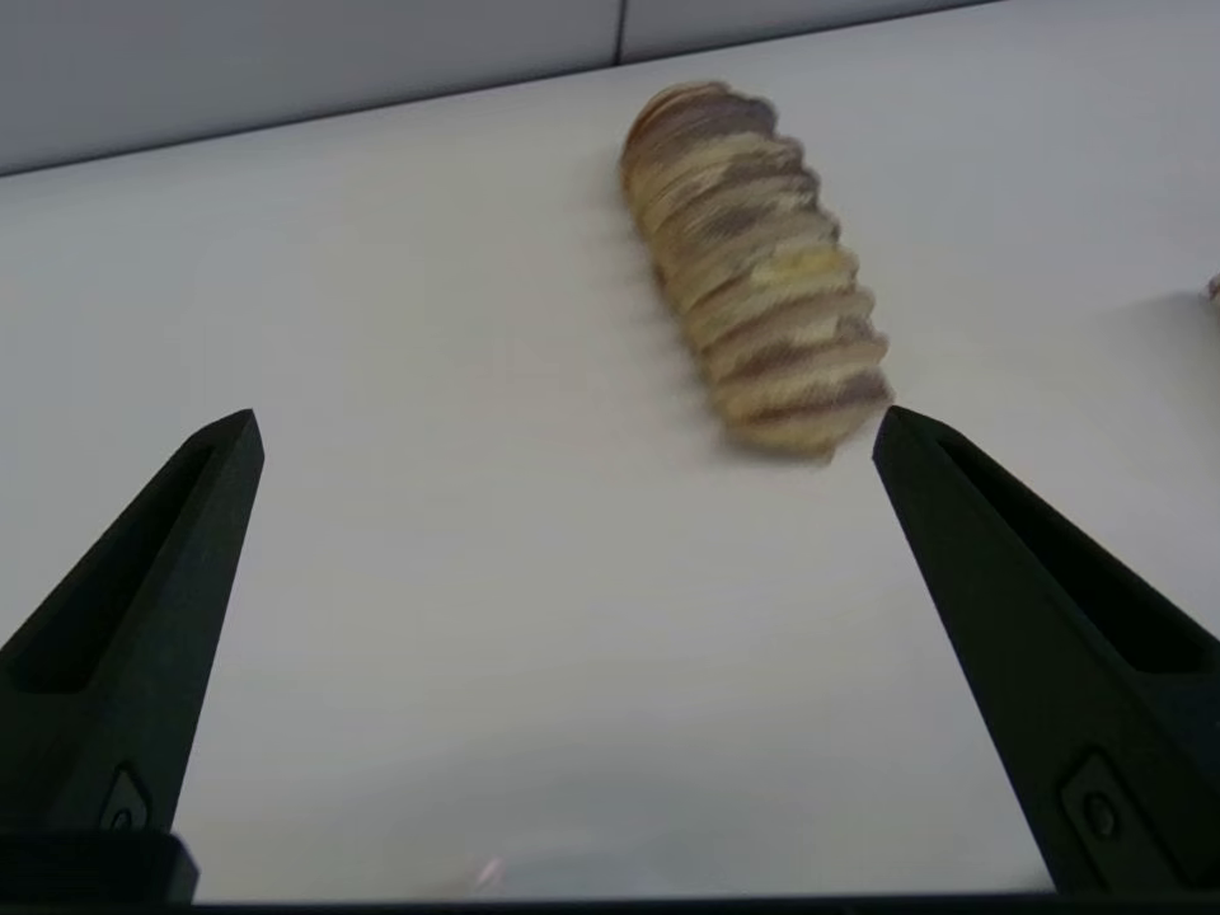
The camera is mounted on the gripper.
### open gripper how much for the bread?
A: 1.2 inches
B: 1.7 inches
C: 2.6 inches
C

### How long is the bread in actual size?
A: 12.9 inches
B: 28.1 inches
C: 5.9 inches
C

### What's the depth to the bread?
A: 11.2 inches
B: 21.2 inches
A

